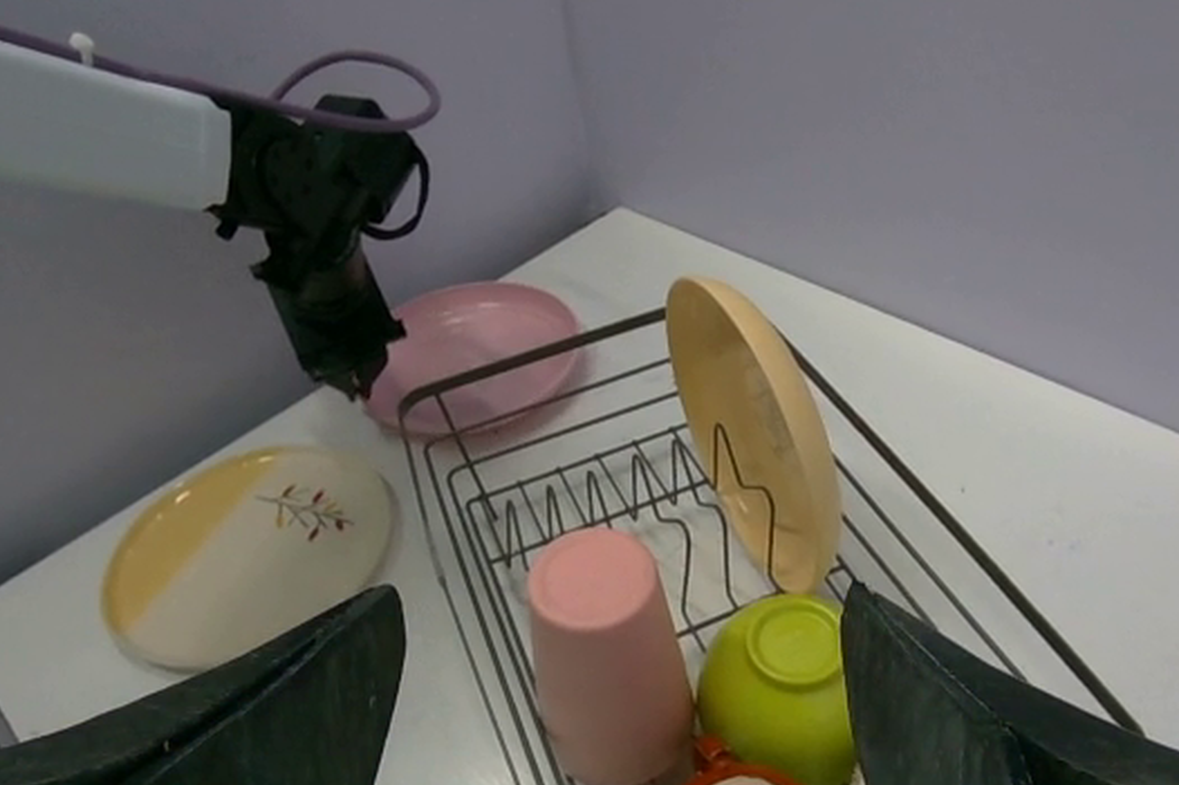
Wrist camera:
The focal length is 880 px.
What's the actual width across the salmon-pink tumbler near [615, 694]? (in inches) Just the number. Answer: 2.7
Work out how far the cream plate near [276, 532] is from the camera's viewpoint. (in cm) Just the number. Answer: 65.4
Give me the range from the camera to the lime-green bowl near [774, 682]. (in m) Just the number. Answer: 0.448
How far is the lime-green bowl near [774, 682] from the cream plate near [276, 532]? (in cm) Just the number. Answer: 40.5
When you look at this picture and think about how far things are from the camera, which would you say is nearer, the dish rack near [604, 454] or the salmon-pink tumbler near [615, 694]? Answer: salmon-pink tumbler
